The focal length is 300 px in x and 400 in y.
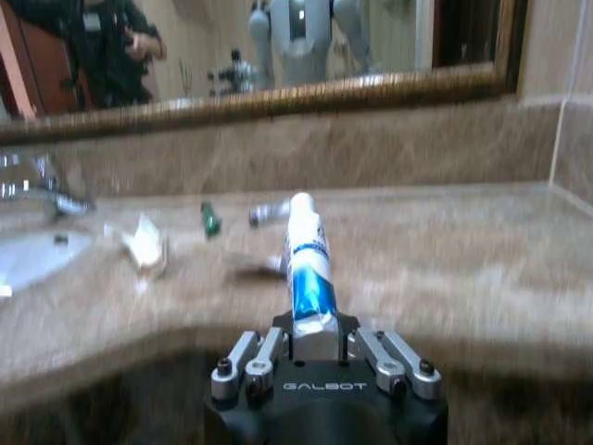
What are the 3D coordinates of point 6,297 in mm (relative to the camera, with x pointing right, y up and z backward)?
(-444, -78, -455)

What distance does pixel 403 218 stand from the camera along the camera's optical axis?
0.54 meters

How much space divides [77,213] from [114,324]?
531mm

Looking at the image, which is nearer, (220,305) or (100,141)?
(220,305)

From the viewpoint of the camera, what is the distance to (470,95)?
0.58m

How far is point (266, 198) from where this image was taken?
0.70 meters

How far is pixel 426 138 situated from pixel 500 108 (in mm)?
137

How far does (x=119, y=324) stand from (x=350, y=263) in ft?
1.00

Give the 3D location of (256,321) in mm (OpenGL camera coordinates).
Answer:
(-51, -81, -352)

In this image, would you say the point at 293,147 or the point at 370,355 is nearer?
the point at 370,355

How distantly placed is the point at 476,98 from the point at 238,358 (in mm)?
623

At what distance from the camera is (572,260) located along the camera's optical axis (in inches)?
15.03

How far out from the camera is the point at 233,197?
2.406 feet

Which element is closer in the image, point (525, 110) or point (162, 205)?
point (525, 110)

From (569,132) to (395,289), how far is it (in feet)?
1.44

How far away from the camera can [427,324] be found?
31.6 cm

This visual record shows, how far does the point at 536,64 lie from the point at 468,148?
153 mm

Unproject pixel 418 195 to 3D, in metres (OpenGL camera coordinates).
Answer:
(0.245, 0.052, -0.622)

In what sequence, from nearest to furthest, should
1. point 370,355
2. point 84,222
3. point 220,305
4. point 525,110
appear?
point 370,355
point 220,305
point 525,110
point 84,222

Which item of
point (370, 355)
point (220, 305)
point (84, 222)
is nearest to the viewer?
point (370, 355)

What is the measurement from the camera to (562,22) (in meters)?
0.53

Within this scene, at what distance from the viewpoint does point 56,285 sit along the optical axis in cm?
47.3

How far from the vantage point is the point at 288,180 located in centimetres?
70.3
